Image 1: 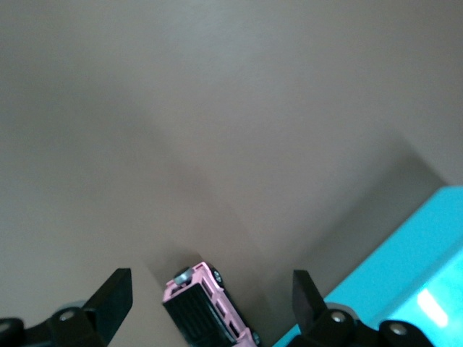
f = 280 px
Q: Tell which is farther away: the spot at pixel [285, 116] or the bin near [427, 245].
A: The spot at pixel [285, 116] lies farther out.
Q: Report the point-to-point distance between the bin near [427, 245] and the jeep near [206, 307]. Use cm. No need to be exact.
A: Around 21 cm.
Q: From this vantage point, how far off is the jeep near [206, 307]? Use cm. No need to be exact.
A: 27 cm or so.
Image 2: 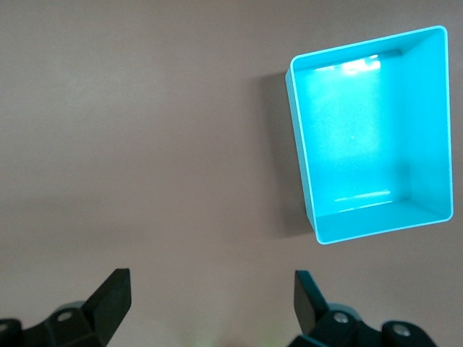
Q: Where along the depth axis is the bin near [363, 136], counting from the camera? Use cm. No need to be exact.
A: Maybe 55 cm.
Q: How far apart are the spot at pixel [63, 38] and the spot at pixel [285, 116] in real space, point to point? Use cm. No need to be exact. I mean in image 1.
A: Approximately 26 cm.
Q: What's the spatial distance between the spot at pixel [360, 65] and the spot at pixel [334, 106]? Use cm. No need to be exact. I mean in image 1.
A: Best guess: 5 cm.
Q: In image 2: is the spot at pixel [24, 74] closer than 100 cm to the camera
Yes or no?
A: yes
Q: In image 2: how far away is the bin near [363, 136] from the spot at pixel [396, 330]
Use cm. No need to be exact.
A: I'd say 52 cm.
